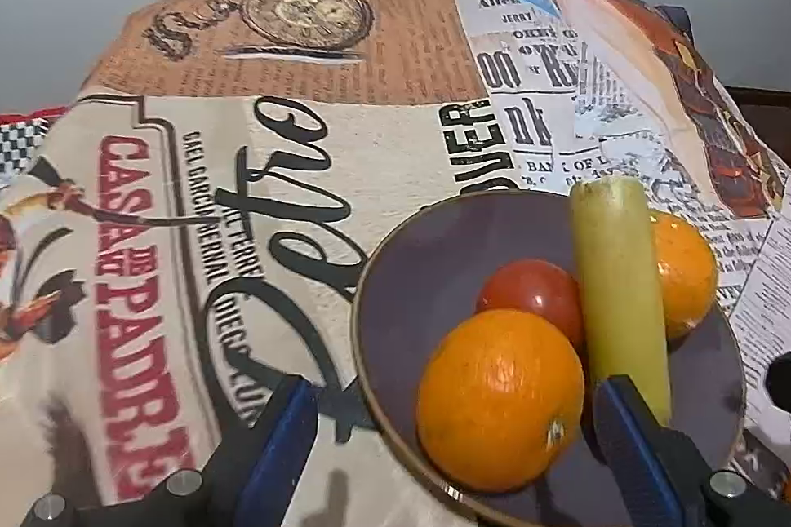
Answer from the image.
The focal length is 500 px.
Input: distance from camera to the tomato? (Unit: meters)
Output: roughly 0.206 meters
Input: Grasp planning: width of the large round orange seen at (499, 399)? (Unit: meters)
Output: roughly 0.062 meters
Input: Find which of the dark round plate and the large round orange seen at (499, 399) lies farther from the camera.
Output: the dark round plate
